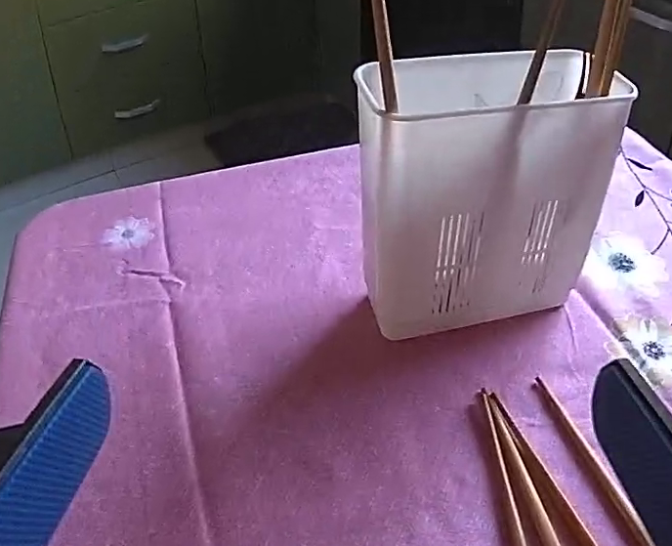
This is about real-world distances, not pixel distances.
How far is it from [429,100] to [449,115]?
60 millimetres

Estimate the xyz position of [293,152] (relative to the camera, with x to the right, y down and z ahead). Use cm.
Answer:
(-13.4, -37.5, 185.6)

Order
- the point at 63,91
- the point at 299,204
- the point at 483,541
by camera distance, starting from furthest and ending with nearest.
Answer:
the point at 63,91 → the point at 299,204 → the point at 483,541

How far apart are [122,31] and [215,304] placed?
146.7 centimetres

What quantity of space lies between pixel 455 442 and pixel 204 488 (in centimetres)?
13.5

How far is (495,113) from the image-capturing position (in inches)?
10.37

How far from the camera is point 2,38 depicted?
4.511ft

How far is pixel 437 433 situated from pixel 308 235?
19.0cm

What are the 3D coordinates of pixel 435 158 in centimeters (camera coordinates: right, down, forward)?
(4.7, -5.3, 27.6)

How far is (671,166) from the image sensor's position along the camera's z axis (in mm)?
505

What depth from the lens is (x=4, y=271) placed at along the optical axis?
1.487 metres

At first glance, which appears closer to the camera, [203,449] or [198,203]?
[203,449]

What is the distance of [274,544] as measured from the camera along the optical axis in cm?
27.4

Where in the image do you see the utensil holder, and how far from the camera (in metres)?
(494, 197), 0.302 metres

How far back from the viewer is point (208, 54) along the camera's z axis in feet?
5.752

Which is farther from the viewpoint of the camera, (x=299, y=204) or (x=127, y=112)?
(x=127, y=112)

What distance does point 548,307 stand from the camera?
37.9cm

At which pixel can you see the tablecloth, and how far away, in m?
(260, 539), 0.276 m

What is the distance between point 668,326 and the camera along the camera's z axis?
0.364 meters
